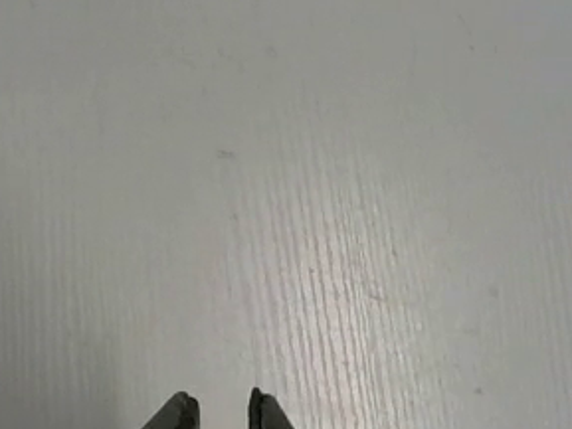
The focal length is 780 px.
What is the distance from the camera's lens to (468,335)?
312 millimetres

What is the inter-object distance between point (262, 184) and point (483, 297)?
10.1 cm

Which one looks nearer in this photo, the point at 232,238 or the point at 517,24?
the point at 232,238

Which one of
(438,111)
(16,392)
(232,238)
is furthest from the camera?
(438,111)

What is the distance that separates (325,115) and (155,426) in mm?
226

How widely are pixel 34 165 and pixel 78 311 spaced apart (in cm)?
6.1

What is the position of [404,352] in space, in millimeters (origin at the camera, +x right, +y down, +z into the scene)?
(47, 56, 307)

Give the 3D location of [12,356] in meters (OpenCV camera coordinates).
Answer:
(-0.105, 0.054, 0.288)

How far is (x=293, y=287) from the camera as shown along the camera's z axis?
0.308m

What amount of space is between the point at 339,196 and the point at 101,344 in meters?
0.112

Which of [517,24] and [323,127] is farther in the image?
[517,24]

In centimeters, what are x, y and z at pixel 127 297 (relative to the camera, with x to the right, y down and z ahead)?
(-6.2, 3.3, 29.9)

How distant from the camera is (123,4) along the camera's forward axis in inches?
12.95

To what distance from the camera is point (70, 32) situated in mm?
323

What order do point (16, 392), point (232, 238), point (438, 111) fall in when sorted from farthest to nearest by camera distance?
point (438, 111) > point (232, 238) > point (16, 392)

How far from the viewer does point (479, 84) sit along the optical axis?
34.0 centimetres

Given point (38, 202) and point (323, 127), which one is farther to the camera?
point (323, 127)

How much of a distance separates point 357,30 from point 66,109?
0.408 feet

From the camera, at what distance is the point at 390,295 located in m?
0.312

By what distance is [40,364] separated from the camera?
0.289 m

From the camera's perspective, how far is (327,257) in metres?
0.313

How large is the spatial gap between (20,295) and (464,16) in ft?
0.713

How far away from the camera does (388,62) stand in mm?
337
